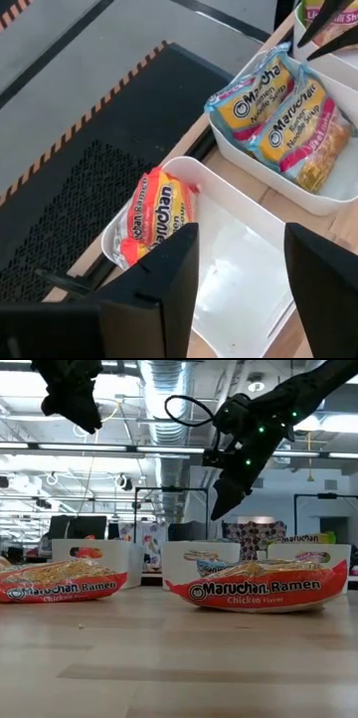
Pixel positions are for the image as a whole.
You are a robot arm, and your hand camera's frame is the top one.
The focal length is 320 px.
How far does the arm still need to advance before the fingertips are even with the orange packet at (155, 215)?
=> 203mm.
Which way is the orange packet at (155, 215) from the fingertips, left or right, and how far?
=> Left by 68mm.
